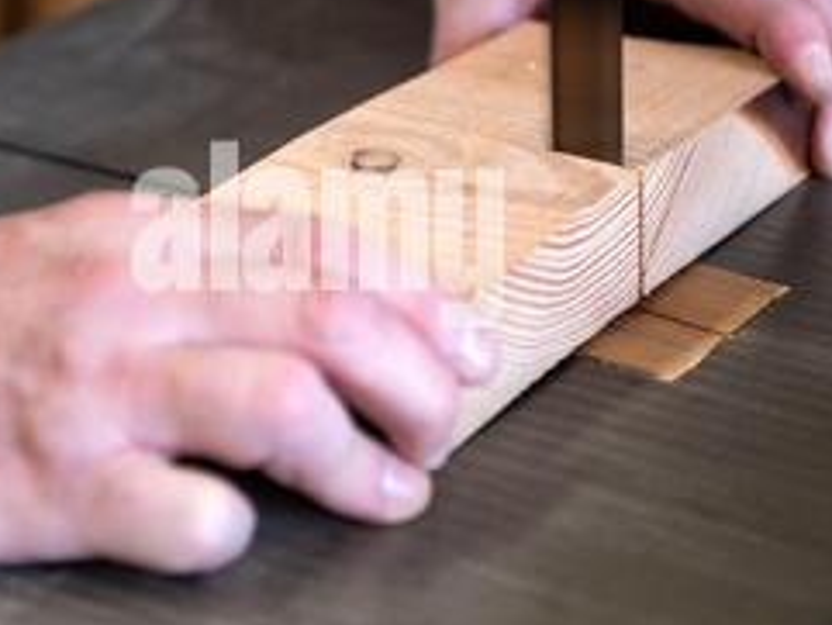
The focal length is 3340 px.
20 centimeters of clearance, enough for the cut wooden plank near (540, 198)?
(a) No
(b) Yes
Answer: b
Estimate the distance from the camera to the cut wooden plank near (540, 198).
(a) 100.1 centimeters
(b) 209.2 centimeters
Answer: a
